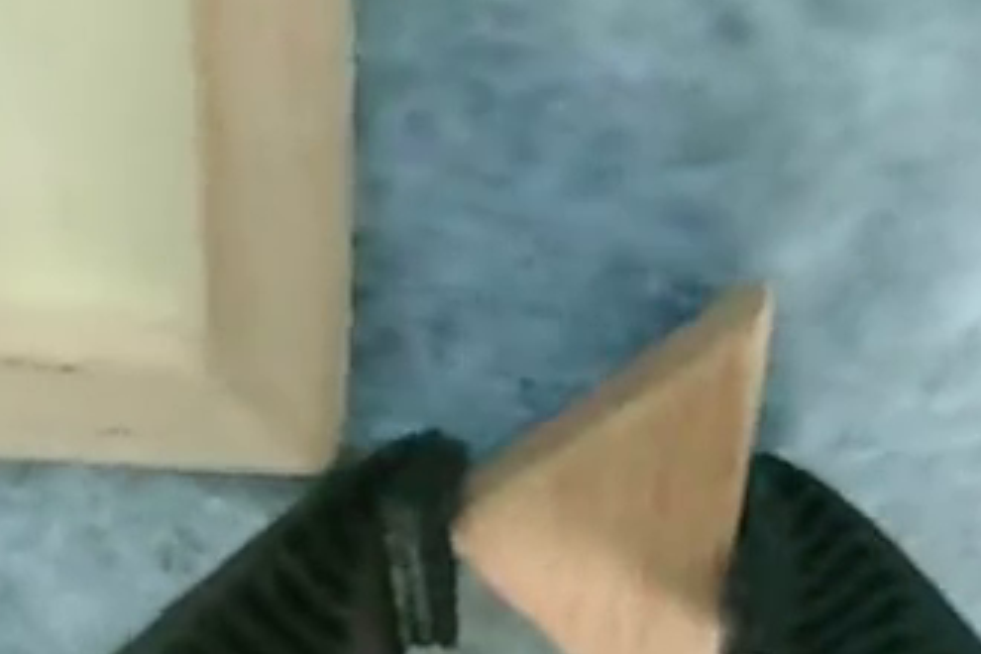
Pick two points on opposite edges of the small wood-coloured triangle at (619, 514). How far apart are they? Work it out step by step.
Real size ≈ 2.2 cm
Edges: (464, 492), (735, 531)
Size in pixels = √((735 − 464)² + (531 − 492)²) = 274 px
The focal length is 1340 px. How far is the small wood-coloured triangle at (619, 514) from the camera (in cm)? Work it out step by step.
Distance from the camera = focal length × real size ÷ size in pixels = 1340 × 2.2 ÷ 274 = 10.8 cm
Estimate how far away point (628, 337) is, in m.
0.11
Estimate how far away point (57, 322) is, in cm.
10.5
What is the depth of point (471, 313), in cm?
11.0
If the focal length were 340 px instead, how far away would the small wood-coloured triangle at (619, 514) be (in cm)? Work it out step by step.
Distance from the camera = focal length × real size ÷ size in pixels = 340 × 2.2 ÷ 274 = 2.7 cm
